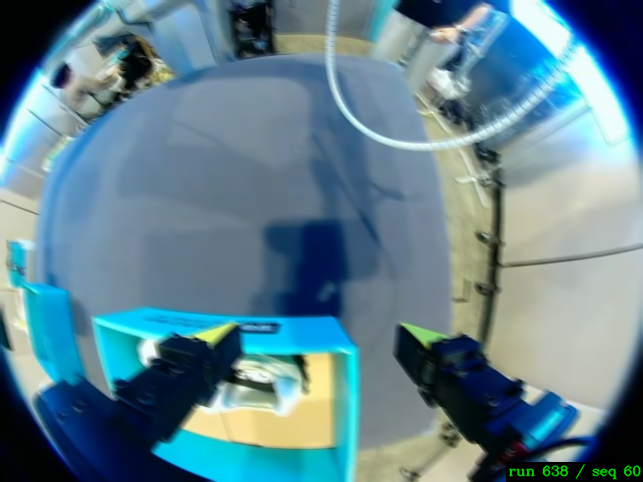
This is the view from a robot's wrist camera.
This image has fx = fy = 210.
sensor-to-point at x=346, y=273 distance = 33.7 cm
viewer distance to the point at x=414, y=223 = 35.8 cm
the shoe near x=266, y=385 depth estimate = 25.2 cm
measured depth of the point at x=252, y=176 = 34.7 cm
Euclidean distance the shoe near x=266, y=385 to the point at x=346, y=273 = 21.6 cm
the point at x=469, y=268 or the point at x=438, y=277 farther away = the point at x=469, y=268
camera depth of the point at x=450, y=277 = 35.0 cm
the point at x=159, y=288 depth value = 30.7 cm
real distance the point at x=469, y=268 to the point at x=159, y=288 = 157.9 cm
